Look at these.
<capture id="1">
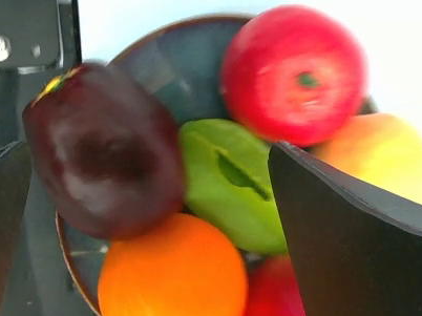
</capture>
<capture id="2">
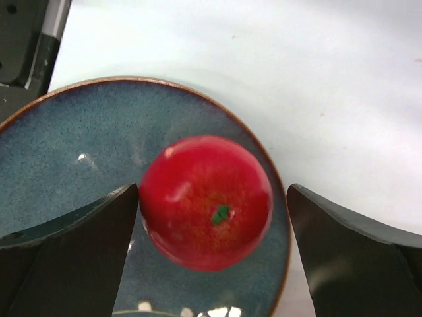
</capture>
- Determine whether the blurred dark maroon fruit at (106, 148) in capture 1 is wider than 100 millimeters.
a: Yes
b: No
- b
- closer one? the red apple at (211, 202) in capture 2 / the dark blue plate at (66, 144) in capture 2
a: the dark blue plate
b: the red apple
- b
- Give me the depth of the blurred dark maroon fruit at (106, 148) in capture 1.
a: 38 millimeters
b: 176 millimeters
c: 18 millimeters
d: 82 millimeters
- b
